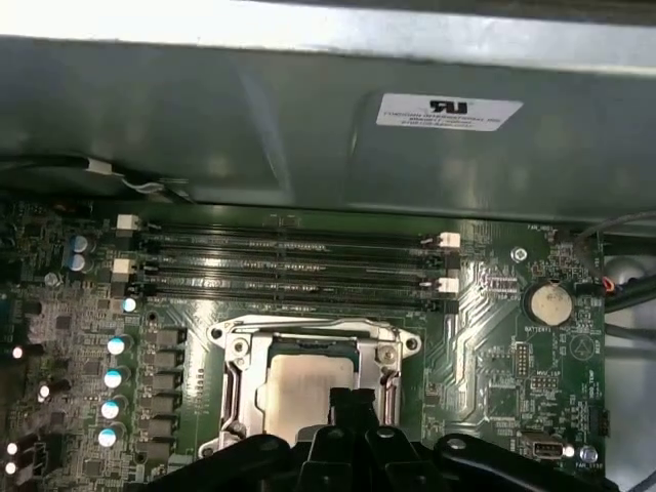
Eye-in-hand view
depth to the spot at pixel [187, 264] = 19.6 cm
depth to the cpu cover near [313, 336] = 19.2 cm
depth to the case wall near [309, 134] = 11.2 cm
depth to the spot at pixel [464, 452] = 10.5 cm
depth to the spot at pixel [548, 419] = 19.5 cm
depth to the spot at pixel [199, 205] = 20.1 cm
